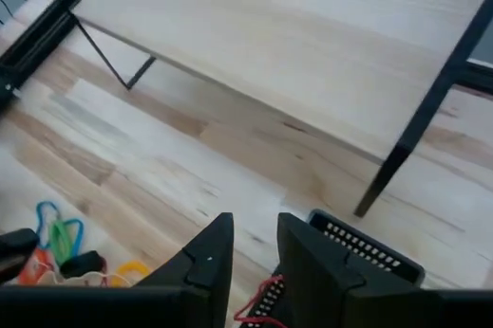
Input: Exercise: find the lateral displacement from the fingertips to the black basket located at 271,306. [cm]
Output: Right 3.6cm
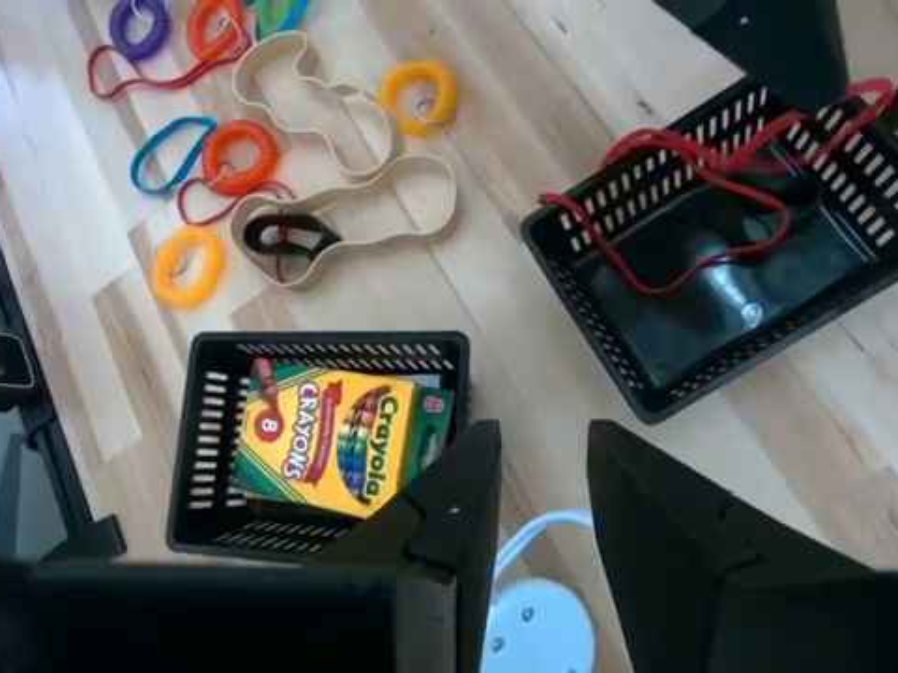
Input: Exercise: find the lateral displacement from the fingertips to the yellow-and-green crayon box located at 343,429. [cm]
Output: Left 8.5cm
